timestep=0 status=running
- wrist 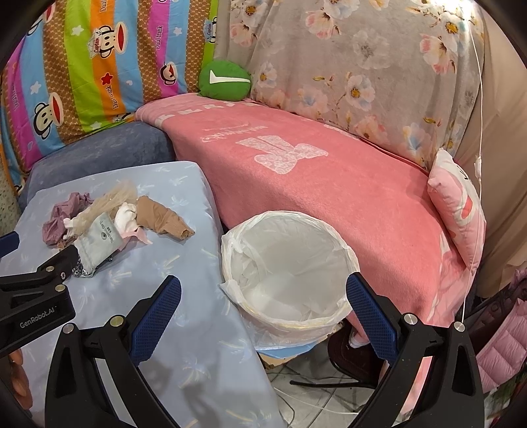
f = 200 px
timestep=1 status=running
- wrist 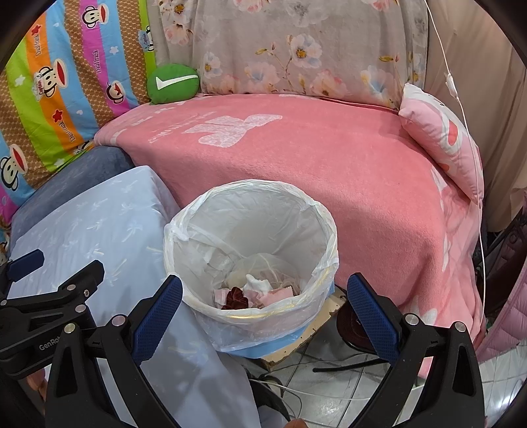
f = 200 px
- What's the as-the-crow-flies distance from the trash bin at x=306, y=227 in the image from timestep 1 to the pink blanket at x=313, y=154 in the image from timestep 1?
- Looks like 15.5 centimetres.
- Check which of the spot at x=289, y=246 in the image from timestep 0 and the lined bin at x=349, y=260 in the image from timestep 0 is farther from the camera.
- Looks like the spot at x=289, y=246 in the image from timestep 0.
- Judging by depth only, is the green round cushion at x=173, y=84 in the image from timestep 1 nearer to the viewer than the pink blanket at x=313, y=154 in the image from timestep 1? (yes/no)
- no
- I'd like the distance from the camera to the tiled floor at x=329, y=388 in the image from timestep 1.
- Maybe 62.0 centimetres.
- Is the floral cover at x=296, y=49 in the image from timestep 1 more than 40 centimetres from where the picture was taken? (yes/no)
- yes
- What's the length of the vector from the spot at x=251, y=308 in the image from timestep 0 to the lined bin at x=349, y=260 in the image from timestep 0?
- They're about 21.1 centimetres apart.
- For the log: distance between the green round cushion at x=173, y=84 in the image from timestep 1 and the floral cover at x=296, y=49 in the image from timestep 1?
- Roughly 77.2 centimetres in a straight line.
